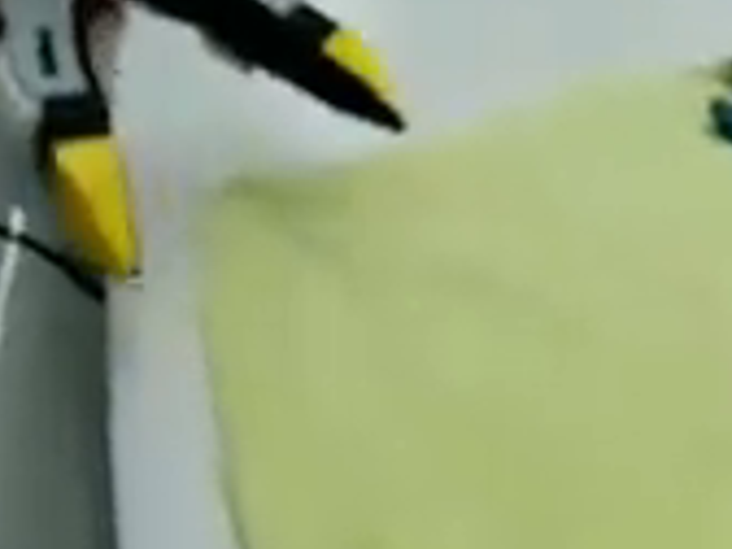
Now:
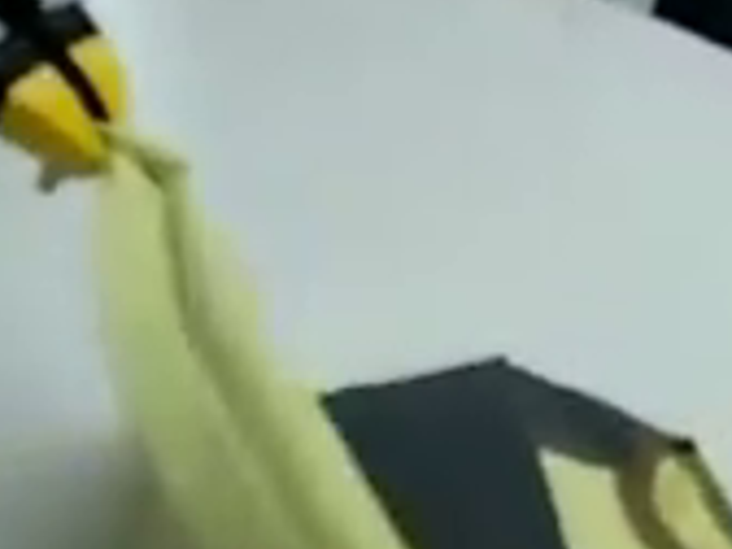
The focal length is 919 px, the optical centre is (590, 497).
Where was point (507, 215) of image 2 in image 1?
out of view
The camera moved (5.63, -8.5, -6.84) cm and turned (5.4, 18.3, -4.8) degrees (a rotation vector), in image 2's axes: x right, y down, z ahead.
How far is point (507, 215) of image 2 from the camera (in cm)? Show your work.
Same point in image 1: out of view, so can't triangulate
Estimated depth ~ 65.8 cm
